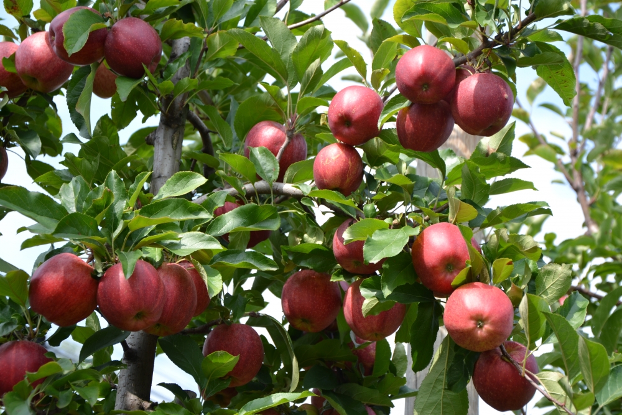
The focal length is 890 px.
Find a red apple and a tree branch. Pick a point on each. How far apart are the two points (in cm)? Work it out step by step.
Red apple: at (175, 300), depth ≈ 93.8 cm
Tree branch: at (203, 138), depth ≈ 123.9 cm
Gap across the image ≈ 19.4 cm
Depth gap = 123.9 − 93.8 = 30.1 cm
Straight-line distance = √(gap across the image² + depth gap²) = √(19.4² + 30.1²) = 35.8 cm
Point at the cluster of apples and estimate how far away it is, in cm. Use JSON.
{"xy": [474, 317], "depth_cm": 87.2}
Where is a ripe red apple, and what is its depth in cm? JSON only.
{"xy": [63, 290], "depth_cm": 89.2}
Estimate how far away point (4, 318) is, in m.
0.994
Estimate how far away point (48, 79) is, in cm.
112.5
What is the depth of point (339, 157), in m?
1.017
